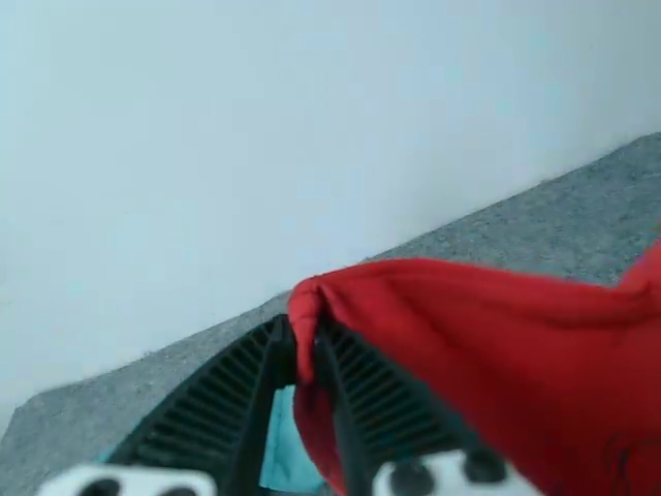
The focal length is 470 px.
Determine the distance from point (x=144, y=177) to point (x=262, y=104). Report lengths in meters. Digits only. 0.135
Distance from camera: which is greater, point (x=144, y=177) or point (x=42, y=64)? point (x=144, y=177)
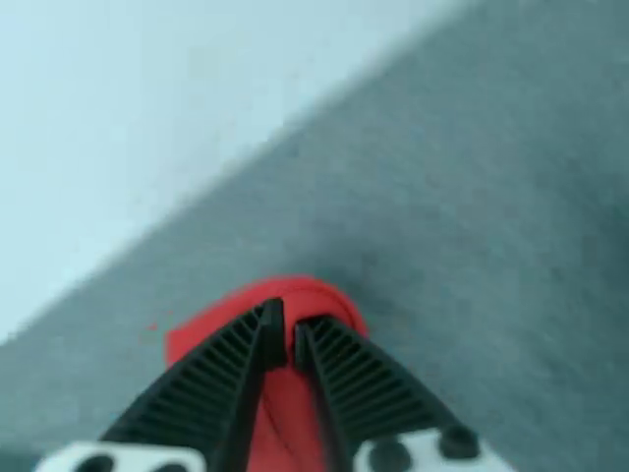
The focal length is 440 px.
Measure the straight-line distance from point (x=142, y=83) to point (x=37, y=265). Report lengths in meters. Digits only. 0.203
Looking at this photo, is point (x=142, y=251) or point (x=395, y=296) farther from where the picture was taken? point (x=142, y=251)
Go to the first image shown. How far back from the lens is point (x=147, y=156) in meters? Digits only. 0.445
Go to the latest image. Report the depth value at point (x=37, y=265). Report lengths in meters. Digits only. 0.432
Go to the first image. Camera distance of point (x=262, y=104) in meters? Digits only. 0.435
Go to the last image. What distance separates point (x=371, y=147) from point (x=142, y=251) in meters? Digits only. 0.275
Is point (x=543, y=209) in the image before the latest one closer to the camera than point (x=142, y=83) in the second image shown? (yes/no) No
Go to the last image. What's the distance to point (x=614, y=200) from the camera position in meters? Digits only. 0.391
